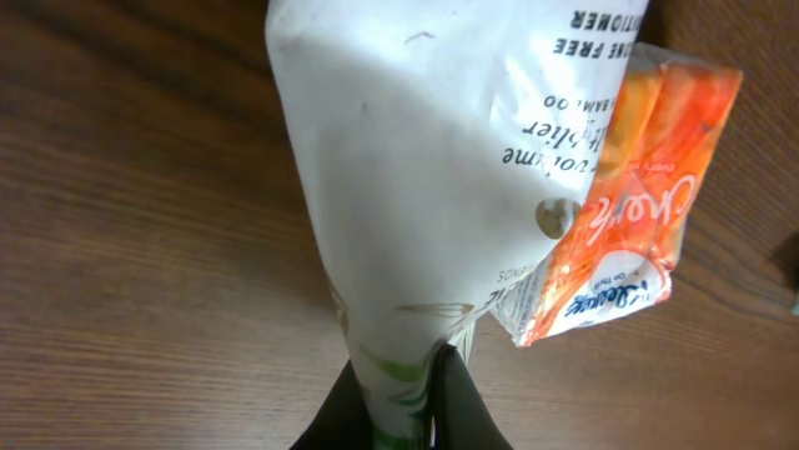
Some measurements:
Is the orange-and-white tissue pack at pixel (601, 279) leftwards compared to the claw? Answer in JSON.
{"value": false}

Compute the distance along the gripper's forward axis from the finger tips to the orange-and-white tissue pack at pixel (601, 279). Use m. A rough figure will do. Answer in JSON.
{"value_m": 0.03}

